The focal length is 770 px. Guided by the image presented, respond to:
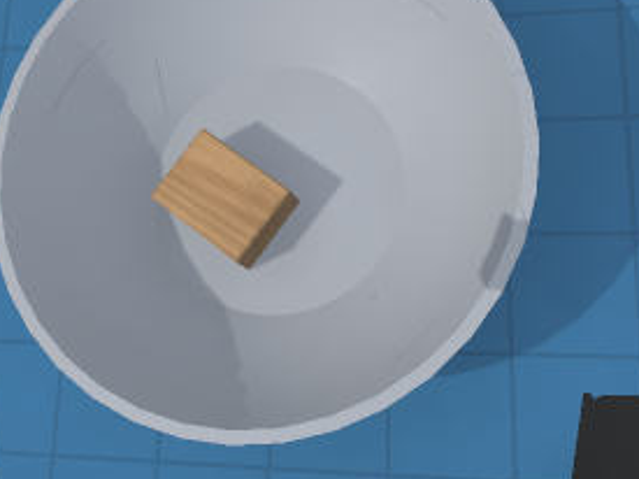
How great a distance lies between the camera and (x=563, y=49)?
206mm

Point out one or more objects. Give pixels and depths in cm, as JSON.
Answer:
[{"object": "block", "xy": [226, 198], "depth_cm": 19.6}, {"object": "bowl", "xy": [314, 103], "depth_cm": 21.1}]

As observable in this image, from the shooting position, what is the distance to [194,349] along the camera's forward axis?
0.19m

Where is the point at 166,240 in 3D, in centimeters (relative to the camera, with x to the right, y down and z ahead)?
(-4.2, 0.0, 21.1)

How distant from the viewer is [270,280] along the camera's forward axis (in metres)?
0.20

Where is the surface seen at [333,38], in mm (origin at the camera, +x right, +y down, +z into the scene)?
(4, -54, 207)

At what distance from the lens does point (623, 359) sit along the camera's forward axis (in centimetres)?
19.0

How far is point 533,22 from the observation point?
0.686 feet

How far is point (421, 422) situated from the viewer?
7.68 inches

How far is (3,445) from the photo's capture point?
21.2cm

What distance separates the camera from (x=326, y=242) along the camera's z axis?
203 mm

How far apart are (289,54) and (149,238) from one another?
0.06 meters
